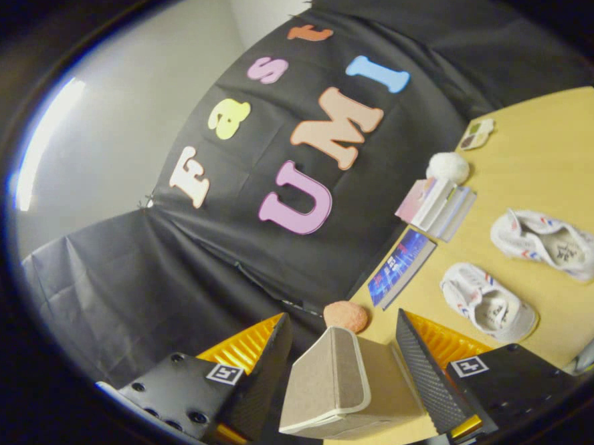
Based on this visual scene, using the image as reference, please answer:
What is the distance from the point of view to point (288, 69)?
2.906 ft

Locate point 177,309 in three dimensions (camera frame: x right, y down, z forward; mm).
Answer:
(-554, 418, 800)

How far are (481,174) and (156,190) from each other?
171.7 centimetres

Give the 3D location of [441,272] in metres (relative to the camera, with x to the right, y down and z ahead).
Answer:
(0.342, 0.139, 0.434)

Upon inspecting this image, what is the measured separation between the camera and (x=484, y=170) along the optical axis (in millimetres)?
471

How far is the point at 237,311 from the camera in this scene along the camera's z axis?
0.940 m

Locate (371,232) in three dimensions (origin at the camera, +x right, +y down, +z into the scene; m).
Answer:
(0.326, 0.052, 0.926)

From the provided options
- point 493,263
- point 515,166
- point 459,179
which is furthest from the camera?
point 459,179

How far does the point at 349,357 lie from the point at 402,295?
0.305m

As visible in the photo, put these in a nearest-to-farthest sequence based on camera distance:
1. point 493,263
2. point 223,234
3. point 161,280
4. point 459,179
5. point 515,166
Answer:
point 493,263, point 515,166, point 459,179, point 161,280, point 223,234

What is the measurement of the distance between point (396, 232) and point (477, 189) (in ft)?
1.517

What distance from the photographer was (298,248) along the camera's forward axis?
103.7cm

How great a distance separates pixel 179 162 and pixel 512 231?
148.8 cm

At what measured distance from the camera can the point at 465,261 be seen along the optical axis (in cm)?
37.0

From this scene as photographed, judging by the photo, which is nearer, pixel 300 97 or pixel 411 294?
pixel 411 294

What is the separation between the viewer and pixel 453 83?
0.641 m

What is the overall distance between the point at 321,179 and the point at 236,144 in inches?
19.46

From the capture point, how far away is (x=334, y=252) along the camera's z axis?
3.253ft

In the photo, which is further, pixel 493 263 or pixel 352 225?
pixel 352 225

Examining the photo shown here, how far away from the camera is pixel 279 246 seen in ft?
3.484

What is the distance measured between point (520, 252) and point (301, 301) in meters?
1.031

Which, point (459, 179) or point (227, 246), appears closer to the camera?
point (459, 179)

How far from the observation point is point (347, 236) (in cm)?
96.1
